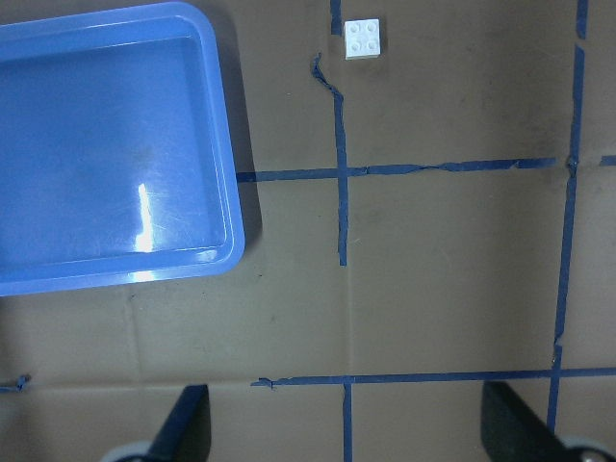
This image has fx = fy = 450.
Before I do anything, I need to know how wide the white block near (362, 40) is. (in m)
0.03 m
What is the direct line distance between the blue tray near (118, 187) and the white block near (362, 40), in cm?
29 cm
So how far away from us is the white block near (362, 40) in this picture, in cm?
42 cm
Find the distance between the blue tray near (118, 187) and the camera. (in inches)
19 in
